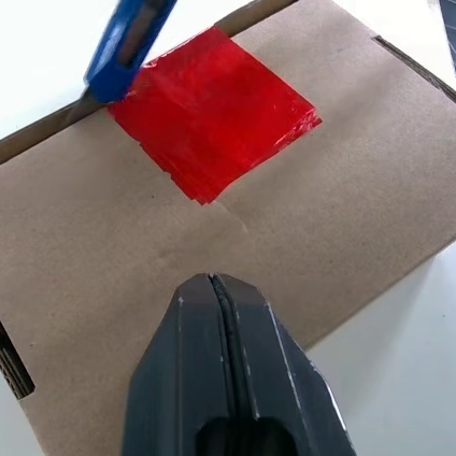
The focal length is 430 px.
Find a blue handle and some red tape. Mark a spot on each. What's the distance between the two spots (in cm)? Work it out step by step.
Blue handle: at (137, 20), depth ≈ 12.1 cm
Red tape: at (209, 112), depth ≈ 13.1 cm
Offset across the image ≈ 3.1 cm
Depth offset = 13.1 − 12.1 = 1.0 cm
Straight-line distance = √(offset across the image² + depth offset²) = √(3.1² + 1.0²) = 3.3 cm
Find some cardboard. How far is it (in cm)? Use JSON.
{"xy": [70, 242], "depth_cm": 11.4}
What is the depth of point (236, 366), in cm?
6.2
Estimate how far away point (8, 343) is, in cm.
10.4
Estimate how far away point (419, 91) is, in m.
0.13
